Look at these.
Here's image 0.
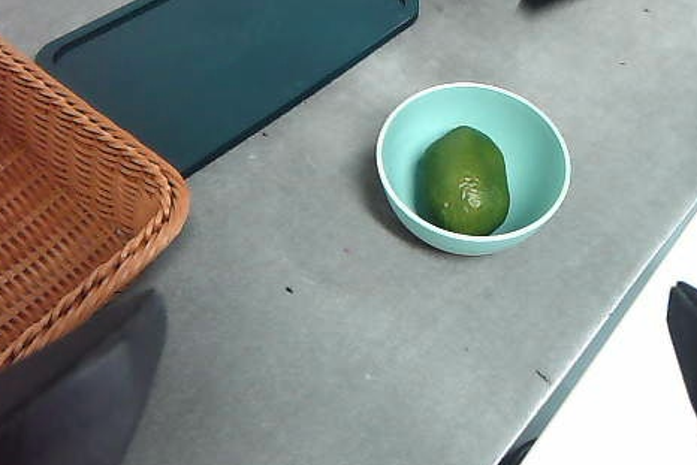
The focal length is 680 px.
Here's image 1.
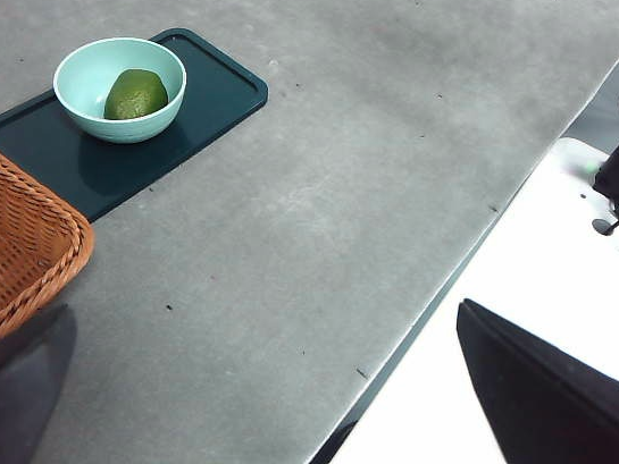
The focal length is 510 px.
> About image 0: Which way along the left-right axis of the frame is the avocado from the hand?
right
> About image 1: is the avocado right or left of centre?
left
